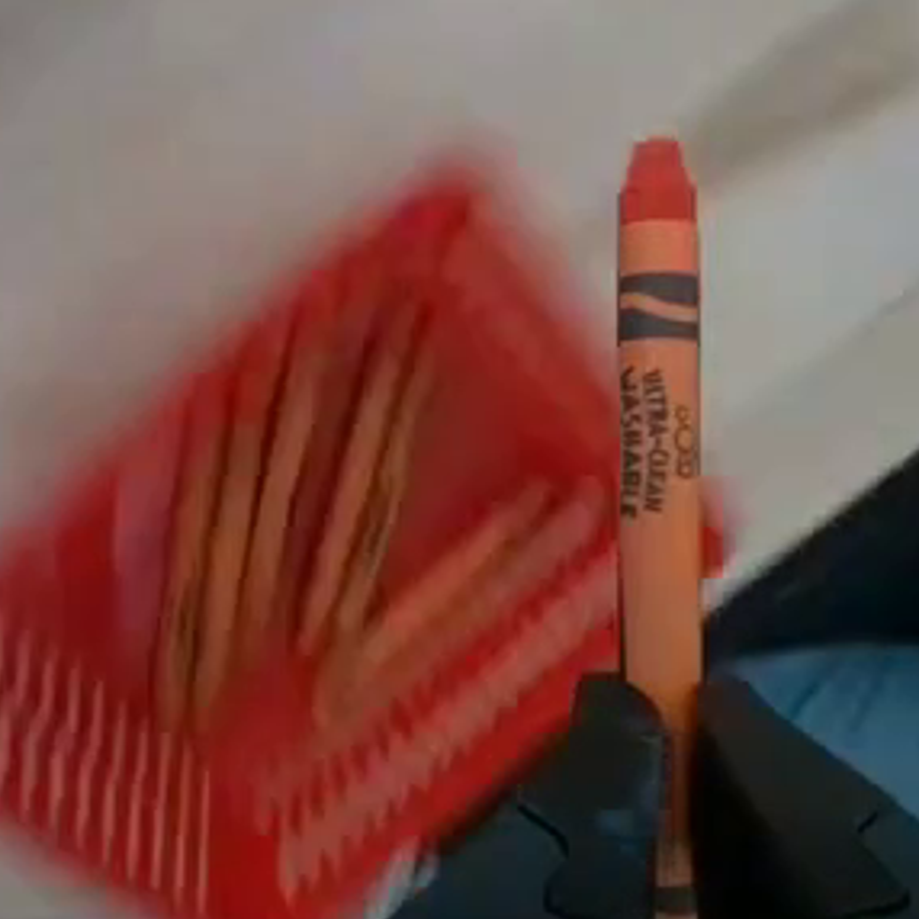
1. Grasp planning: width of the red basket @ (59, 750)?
12.0 cm
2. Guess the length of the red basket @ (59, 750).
17.6 cm
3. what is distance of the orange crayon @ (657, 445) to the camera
9.9 cm
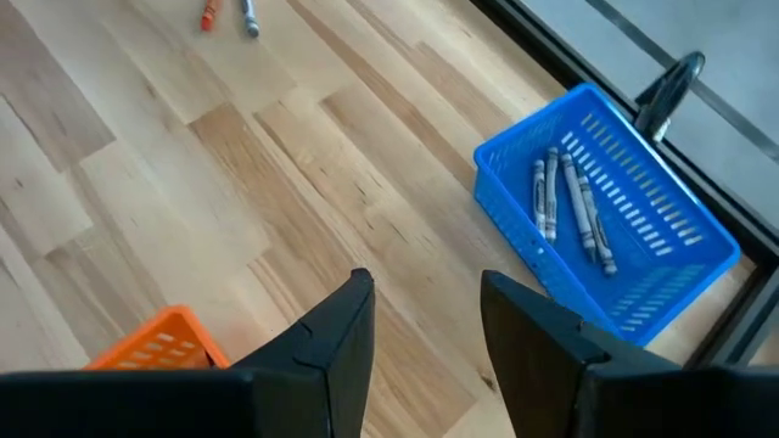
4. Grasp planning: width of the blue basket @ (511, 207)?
15.2 cm
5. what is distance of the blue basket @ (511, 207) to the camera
25.2 cm
